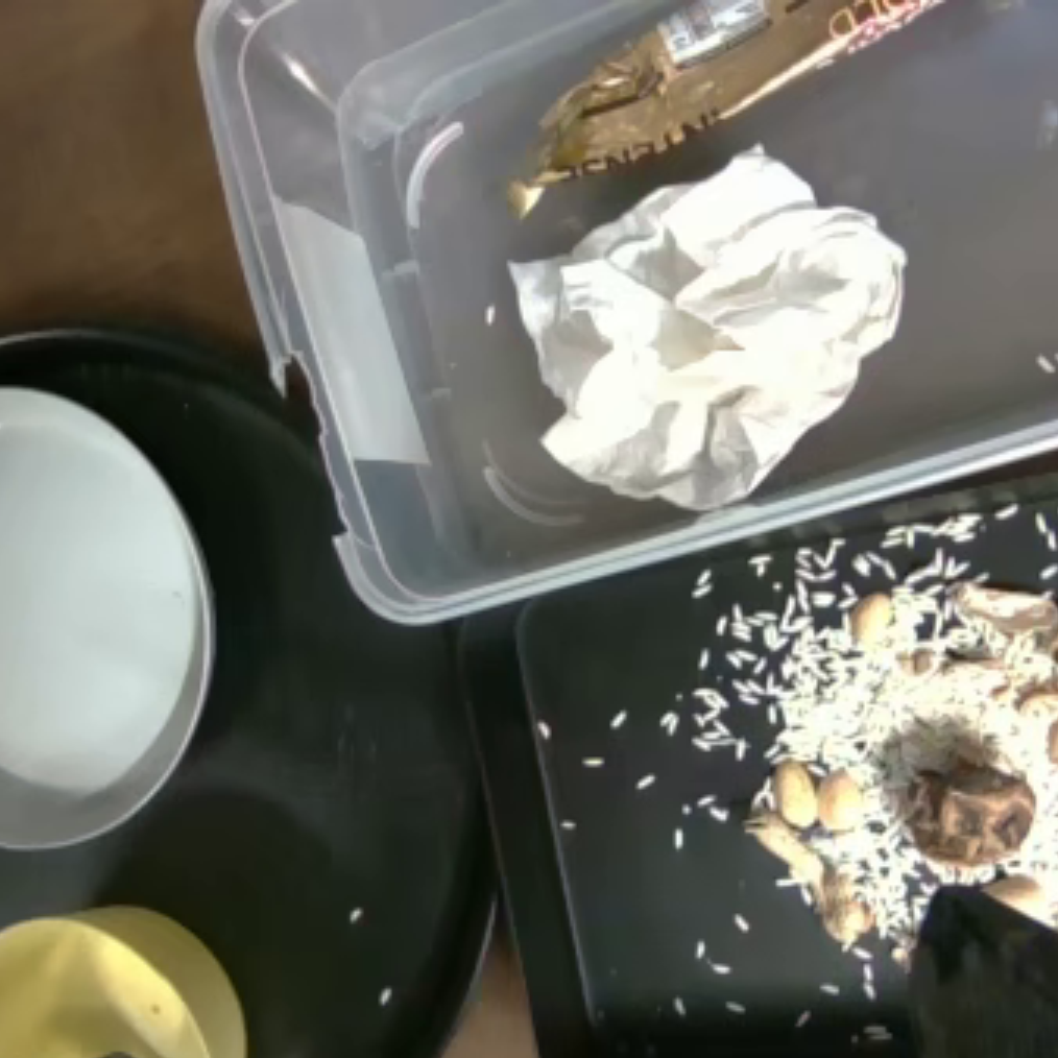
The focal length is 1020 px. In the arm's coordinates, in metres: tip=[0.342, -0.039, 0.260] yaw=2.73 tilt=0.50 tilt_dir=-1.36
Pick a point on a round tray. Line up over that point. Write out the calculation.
Round tray: pixel (302, 846)
Where the gripper would land: (662, 640)
Error right in the picture: about -0.136 m
Error up in the picture: about -0.086 m
Picture right, in the arm's axes = (cos(yaw), sin(yaw)) = (cos(2.73), sin(2.73)) = (-0.916, 0.400)
Picture up, in the arm's axes = (-sin(yaw), cos(yaw)) = (-0.400, -0.916)
Move = error right * picture right + error up * picture up = -0.136 * (-0.916, 0.400) + (-0.086) * (-0.400, -0.916) = (0.159, 0.024) m
New position = tip + move = (0.342, -0.039) + (0.159, 0.024) = (0.501, -0.015) m
Length of the move = sqrt(0.159^2 + 0.024^2) = 0.161 m
Lined up to begin with (within 0.02 m)? 0.161 >= 0.02, so no
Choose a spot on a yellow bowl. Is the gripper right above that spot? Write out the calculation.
Yellow bowl: pixel (95, 984)
Where the gripper would land: (662, 640)
Error right in the picture: about -0.222 m
Error up in the picture: about -0.148 m
Picture right, in the arm's axes = (cos(yaw), sin(yaw)) = (cos(2.73), sin(2.73)) = (-0.916, 0.400)
Picture up, in the arm's axes = (-sin(yaw), cos(yaw)) = (-0.400, -0.916)
Move = error right * picture right + error up * picture up = -0.222 * (-0.916, 0.400) + (-0.148) * (-0.400, -0.916) = (0.263, 0.047) m
New position = tip + move = (0.342, -0.039) + (0.263, 0.047) = (0.605, 0.008) m
Length of the move = sqrt(0.263^2 + 0.047^2) = 0.267 m
Lined up (within 0.02 m)? 0.267 >= 0.02, so no
